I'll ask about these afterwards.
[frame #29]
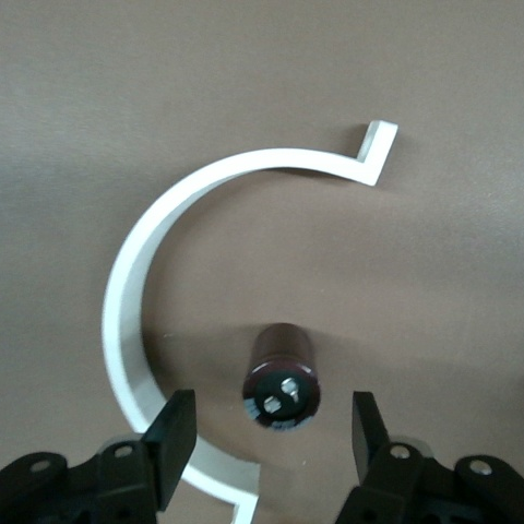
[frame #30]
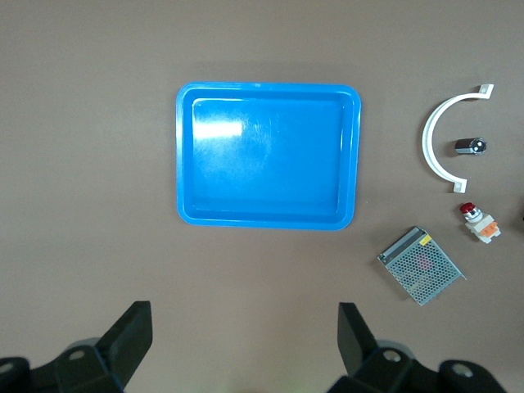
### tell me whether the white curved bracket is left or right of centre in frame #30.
right

